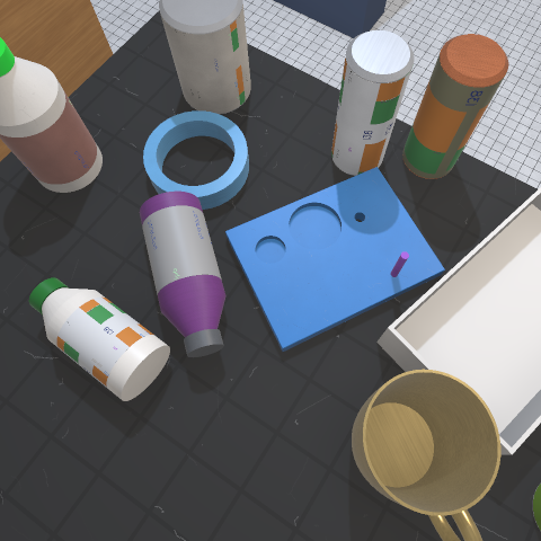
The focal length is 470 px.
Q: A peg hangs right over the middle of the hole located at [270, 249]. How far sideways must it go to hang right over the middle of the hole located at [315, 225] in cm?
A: 5
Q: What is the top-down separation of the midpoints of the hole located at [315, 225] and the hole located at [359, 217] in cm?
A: 4
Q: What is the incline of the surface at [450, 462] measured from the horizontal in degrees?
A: 84
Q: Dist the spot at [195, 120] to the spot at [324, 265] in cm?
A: 20
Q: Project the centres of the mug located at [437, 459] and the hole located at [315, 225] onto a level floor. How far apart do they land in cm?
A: 20
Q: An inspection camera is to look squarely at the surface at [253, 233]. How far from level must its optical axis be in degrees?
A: 90
